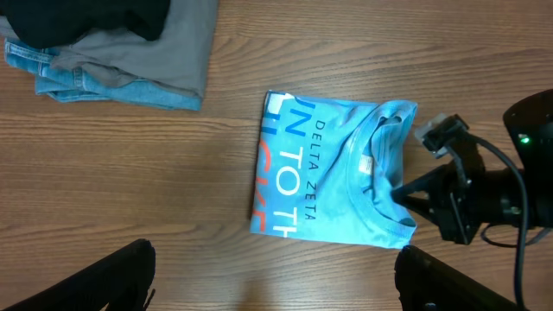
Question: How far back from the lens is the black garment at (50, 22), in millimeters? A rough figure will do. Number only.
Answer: 301

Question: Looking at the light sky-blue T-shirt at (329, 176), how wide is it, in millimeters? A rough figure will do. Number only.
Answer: 213

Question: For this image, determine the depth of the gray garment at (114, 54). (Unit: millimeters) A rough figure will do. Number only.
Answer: 341

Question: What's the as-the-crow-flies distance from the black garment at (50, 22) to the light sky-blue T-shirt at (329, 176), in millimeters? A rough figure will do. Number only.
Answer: 373

